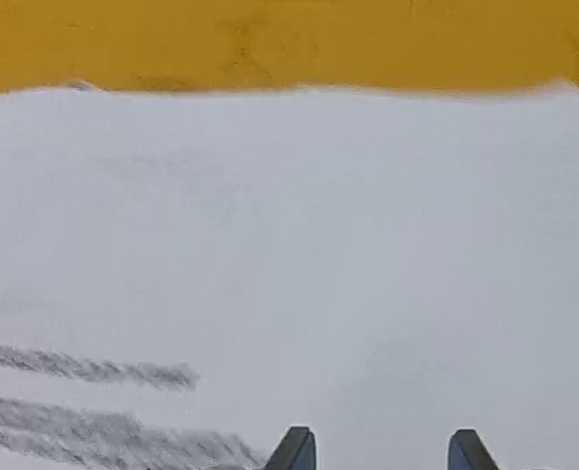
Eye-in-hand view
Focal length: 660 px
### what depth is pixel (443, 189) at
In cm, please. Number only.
29.3

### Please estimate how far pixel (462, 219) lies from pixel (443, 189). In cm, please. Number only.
2.0

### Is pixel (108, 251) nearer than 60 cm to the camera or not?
yes

